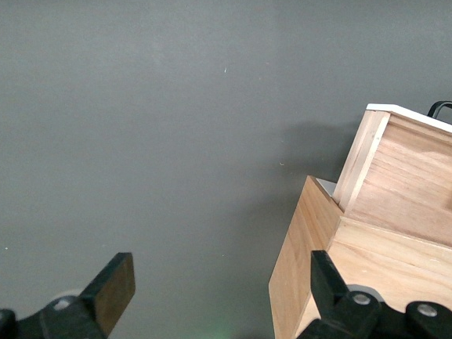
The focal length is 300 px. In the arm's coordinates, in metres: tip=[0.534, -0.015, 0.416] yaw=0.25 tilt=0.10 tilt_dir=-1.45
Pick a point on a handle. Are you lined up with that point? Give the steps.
Handle: pixel (438, 106)
Where the gripper would land: (240, 147)
Offset right in the image ≈ 0.274 m
Offset up in the image ≈ 0.079 m
Image right, in the arm's axes = (cos(yaw), sin(yaw)) = (cos(0.25), sin(0.25)) = (0.969, 0.247)
Image up, in the arm's axes = (-sin(yaw), cos(yaw)) = (-0.247, 0.969)
Move = offset right × image right + offset up × image up = 0.274 × (0.969, 0.247) + 0.079 × (-0.247, 0.969) = (0.246, 0.144) m
New position = tip + move = (0.534, -0.015) + (0.246, 0.144) = (0.780, 0.129) m
Distance to move = √(0.246² + 0.144²) = 0.285 m
Lined up (within 0.02 m)? 0.285 ≥ 0.02, so no
